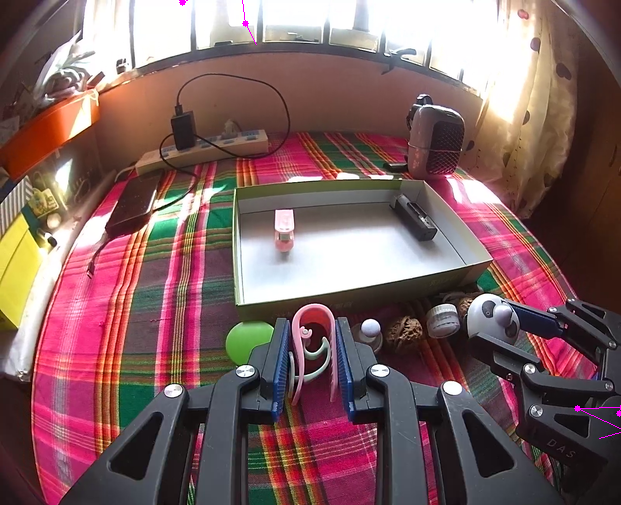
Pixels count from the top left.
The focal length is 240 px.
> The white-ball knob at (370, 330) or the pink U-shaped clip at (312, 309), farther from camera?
white-ball knob
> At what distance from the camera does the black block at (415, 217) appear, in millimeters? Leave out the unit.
247
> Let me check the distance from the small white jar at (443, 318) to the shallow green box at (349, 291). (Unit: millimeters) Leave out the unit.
77
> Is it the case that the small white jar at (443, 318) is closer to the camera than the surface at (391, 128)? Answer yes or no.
yes
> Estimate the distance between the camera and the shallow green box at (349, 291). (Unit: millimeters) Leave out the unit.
160
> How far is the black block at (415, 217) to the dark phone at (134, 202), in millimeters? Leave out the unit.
366
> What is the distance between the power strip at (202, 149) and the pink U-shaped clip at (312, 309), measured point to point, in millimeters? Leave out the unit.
372
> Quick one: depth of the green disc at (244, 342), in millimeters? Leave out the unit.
133
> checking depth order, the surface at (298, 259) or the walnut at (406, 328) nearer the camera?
walnut at (406, 328)
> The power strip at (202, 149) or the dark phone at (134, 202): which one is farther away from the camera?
power strip
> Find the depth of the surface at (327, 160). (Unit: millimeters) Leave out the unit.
379
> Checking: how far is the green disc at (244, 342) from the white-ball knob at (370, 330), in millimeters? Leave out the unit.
78
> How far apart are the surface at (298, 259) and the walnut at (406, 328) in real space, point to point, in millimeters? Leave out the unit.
113
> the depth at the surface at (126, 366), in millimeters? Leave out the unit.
136
